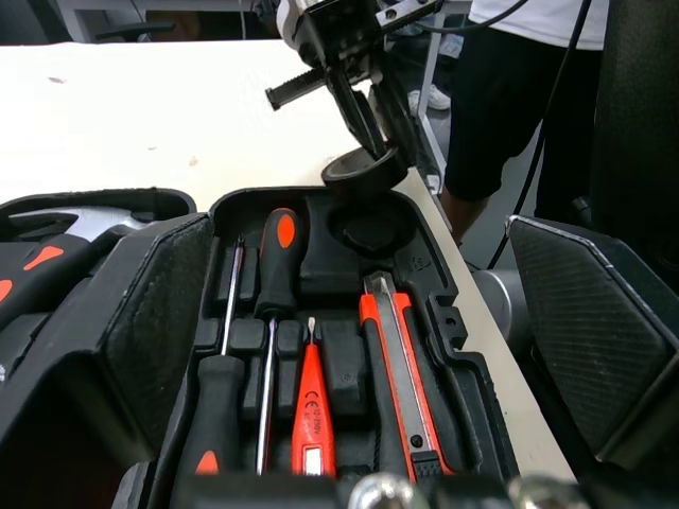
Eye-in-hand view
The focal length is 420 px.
**At what distance from the camera does the spot at pixel (349, 248) appear?
Options: 267 millimetres | 64 millimetres | 165 millimetres | 102 millimetres**
267 millimetres

**From where this photo was taken, how far away is the spot at pixel (134, 433)?
Options: 64 millimetres | 35 millimetres**
64 millimetres

**The spot at pixel (126, 459) is how far from the camera?
Options: 31 millimetres | 66 millimetres**
66 millimetres

**Work out whether the spot at pixel (327, 353) or the spot at pixel (372, 294) is the more distant one.
Options: the spot at pixel (327, 353) | the spot at pixel (372, 294)**
the spot at pixel (372, 294)

**Distance of the spot at pixel (32, 231) from the lens?
Options: 93 millimetres | 158 millimetres | 266 millimetres**
266 millimetres

**Straight-line distance, the spot at pixel (327, 353) to the spot at pixel (126, 459)?
Options: 145 millimetres | 315 millimetres | 1497 millimetres | 687 millimetres**
145 millimetres

